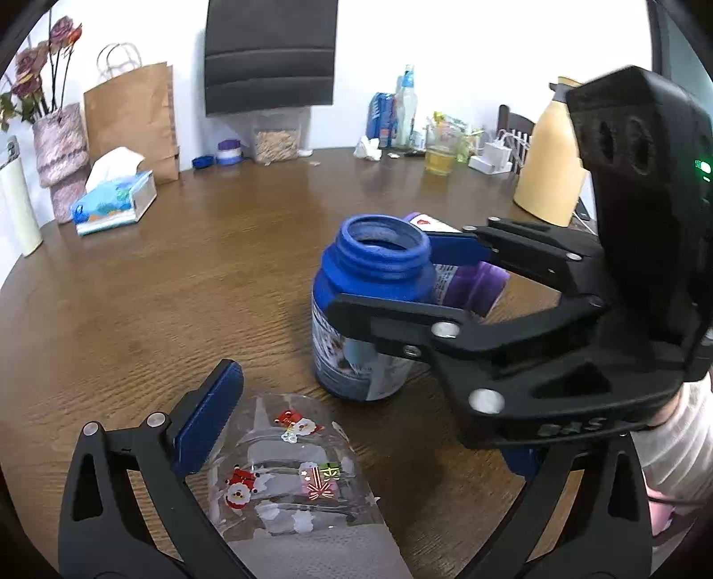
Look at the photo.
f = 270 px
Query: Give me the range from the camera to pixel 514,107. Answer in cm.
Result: The range from the camera to pixel 514,107 is 81.1 centimeters.
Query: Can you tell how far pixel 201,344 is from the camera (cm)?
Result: The photo places pixel 201,344 at a depth of 17.2 centimeters.
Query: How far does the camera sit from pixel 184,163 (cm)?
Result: The distance from the camera to pixel 184,163 is 49.2 centimeters.
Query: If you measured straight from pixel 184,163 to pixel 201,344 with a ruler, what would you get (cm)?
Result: Measured point to point, pixel 184,163 and pixel 201,344 are 52.6 centimeters apart.
